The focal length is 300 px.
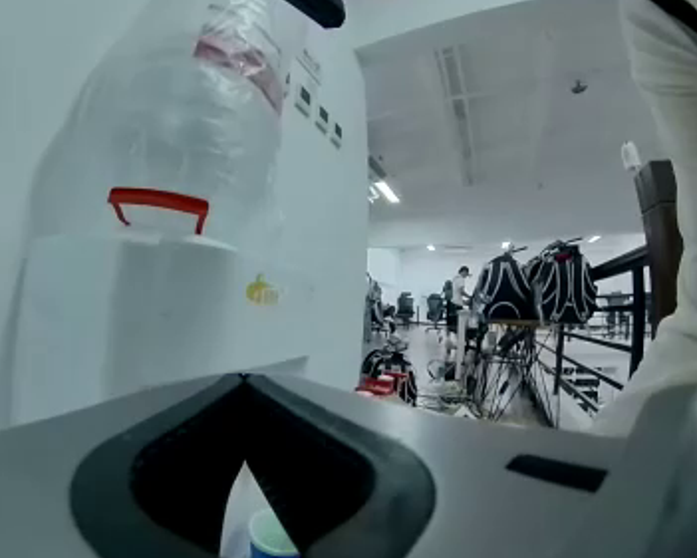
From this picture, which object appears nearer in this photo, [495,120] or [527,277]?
[527,277]

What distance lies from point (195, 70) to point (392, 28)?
1694mm

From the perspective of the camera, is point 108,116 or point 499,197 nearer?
point 108,116

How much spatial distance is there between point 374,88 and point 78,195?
13.389 ft

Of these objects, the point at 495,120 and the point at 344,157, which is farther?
the point at 495,120

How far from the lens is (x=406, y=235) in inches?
263.62

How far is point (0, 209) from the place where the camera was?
200 millimetres

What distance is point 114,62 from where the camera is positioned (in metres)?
0.237

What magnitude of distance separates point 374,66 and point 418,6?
441mm

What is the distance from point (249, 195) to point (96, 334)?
0.249 m

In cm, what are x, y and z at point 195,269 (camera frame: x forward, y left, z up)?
(20.5, 11.3, 0.5)

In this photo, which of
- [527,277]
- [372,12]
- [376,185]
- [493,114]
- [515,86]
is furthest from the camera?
[376,185]

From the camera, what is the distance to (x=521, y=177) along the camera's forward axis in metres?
5.974

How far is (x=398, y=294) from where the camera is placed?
711.4 centimetres

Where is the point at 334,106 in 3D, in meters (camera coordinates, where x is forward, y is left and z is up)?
(1.142, 0.026, 0.719)

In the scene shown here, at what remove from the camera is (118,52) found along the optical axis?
9.40 inches

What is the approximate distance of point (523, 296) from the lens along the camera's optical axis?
201.5 cm

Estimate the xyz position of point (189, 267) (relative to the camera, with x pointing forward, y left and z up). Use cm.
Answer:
(20.1, 11.6, 0.6)

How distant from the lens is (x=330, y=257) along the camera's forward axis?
3.700 ft

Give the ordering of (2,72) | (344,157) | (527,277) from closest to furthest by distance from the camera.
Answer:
(2,72), (344,157), (527,277)

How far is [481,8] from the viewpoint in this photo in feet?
3.940

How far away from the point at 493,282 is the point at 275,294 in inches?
81.80

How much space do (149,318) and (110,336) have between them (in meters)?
0.029
